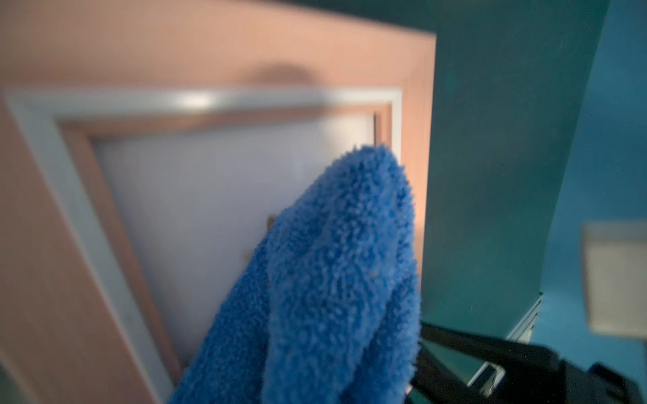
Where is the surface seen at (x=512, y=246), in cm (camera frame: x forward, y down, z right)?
(26.8, 4.2, 22.7)

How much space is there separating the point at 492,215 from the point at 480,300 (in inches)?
3.89

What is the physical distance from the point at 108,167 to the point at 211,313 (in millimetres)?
56

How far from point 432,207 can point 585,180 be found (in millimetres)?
309

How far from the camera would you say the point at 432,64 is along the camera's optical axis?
11.8 cm

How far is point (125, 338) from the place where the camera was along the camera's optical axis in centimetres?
7.1

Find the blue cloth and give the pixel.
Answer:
(332, 280)

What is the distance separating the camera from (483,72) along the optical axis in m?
0.15

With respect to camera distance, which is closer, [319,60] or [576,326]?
[319,60]

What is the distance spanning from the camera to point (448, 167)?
6.16 inches

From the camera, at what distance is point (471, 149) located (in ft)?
0.55

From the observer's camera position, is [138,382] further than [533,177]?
No

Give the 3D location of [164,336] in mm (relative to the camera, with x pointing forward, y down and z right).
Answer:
(78, 41, -54)

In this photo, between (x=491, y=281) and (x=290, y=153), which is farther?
(x=491, y=281)

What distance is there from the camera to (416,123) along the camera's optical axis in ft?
0.40

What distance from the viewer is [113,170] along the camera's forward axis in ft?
0.20

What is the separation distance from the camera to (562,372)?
0.365 ft
